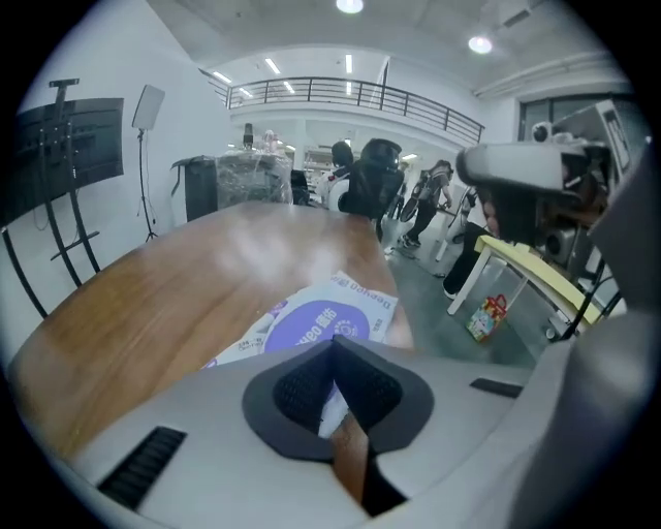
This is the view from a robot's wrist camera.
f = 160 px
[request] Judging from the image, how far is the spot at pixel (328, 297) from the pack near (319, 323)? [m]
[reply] 0.037m
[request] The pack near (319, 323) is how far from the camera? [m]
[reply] 0.144m
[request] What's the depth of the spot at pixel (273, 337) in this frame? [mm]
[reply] 126mm
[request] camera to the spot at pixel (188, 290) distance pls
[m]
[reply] 0.174m
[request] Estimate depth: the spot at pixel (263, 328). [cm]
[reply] 13.5cm
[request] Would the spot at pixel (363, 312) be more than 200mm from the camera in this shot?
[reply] no
